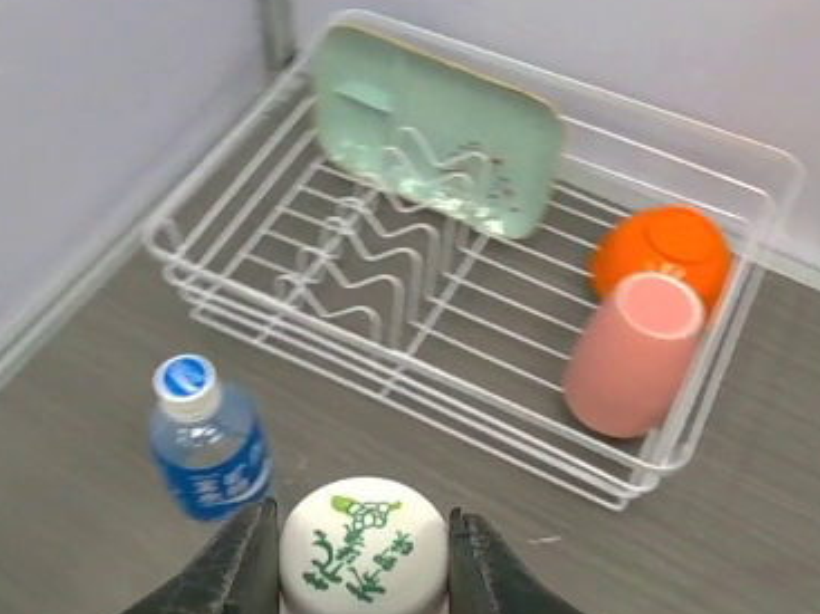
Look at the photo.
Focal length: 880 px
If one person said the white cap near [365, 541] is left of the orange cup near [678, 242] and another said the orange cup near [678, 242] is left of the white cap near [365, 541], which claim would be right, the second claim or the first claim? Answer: The first claim
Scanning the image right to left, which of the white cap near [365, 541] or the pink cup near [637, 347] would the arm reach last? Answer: The white cap
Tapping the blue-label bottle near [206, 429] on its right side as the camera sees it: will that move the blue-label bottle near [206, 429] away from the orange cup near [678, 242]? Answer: Yes
